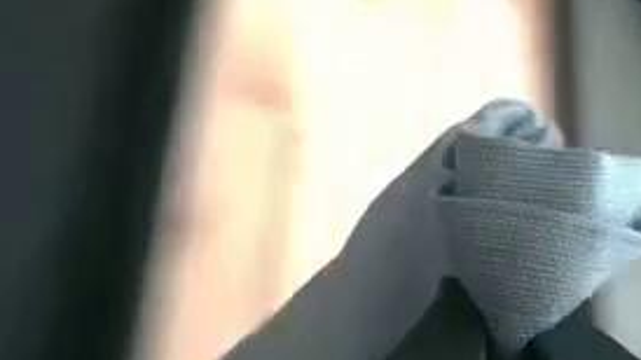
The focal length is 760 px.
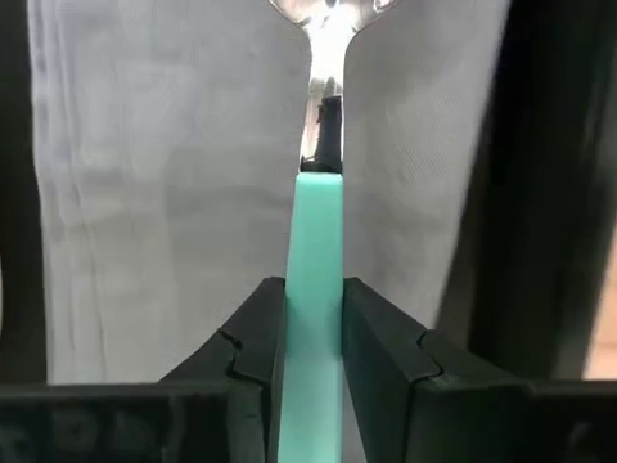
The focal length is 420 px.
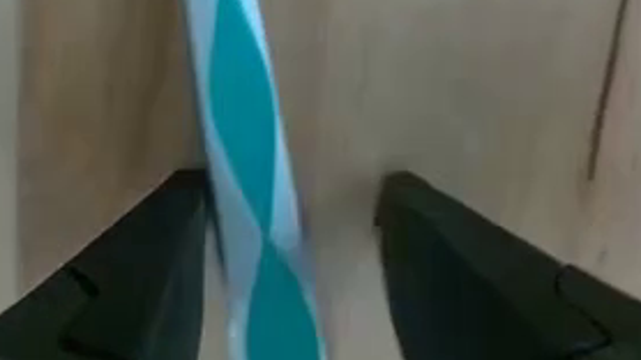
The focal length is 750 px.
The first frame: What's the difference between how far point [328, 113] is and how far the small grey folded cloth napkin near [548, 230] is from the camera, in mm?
290mm

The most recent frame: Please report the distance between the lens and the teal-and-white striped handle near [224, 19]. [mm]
98mm

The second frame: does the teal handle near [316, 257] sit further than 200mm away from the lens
No

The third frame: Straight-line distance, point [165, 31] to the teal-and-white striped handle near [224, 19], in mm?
10mm

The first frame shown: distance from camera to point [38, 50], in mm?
285mm

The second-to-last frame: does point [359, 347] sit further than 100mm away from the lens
No

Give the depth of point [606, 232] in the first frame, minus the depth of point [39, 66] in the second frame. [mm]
-21mm

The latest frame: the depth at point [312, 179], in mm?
113mm

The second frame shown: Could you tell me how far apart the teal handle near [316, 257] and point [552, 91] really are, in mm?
63mm

